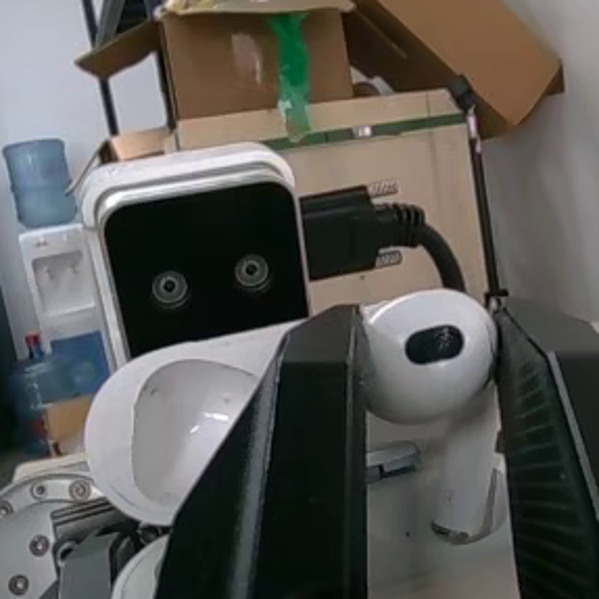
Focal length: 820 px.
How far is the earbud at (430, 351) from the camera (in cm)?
9.5
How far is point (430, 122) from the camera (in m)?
1.085
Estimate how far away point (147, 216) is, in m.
0.162
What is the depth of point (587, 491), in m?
0.064
